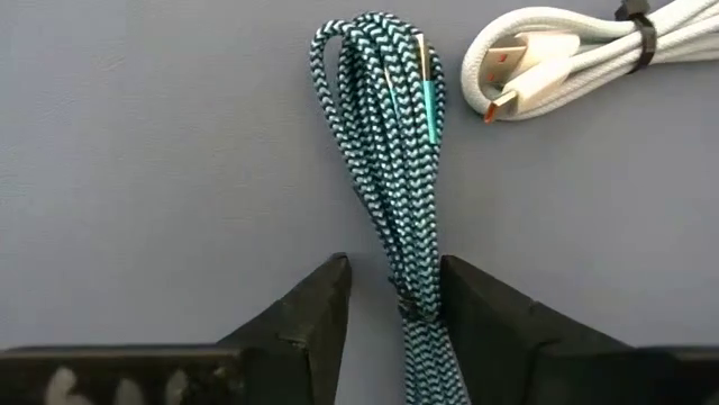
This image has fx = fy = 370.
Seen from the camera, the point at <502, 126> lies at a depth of 0.118 m.
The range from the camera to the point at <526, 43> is 0.097 m.
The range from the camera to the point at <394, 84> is 0.090 m.
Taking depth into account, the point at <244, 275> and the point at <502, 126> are 0.095 m apart.
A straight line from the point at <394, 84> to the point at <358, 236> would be 0.049 m long.
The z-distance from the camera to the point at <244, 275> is 0.113 m.
